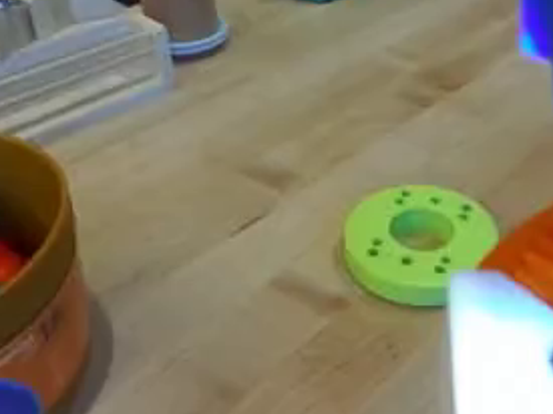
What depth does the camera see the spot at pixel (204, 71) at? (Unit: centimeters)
60.6
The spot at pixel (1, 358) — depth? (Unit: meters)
0.291
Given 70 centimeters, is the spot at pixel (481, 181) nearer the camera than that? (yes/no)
Yes.
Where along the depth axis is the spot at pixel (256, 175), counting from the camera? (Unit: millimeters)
490
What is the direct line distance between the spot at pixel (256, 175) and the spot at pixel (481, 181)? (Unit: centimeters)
14.9
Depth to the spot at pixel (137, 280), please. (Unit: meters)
0.420
